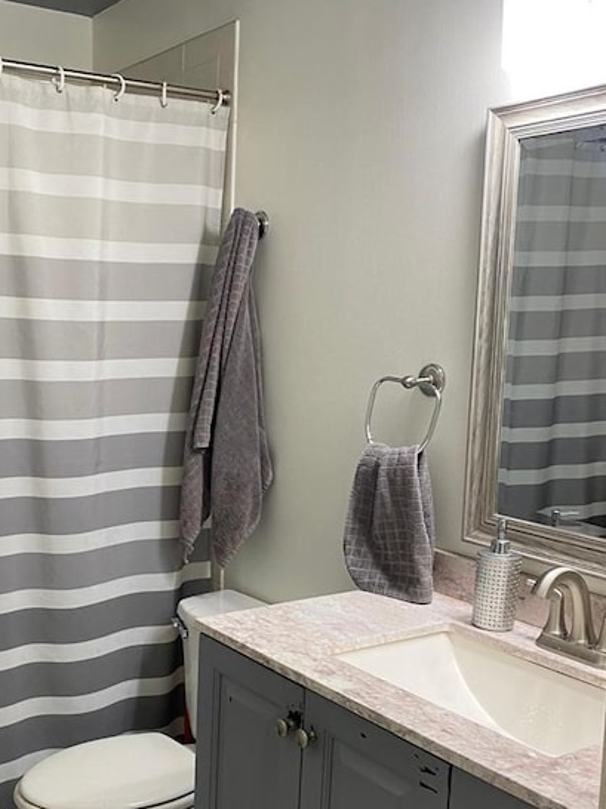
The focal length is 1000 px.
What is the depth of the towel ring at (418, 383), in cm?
201.0
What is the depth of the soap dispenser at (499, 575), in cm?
179.9
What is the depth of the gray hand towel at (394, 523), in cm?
199.4
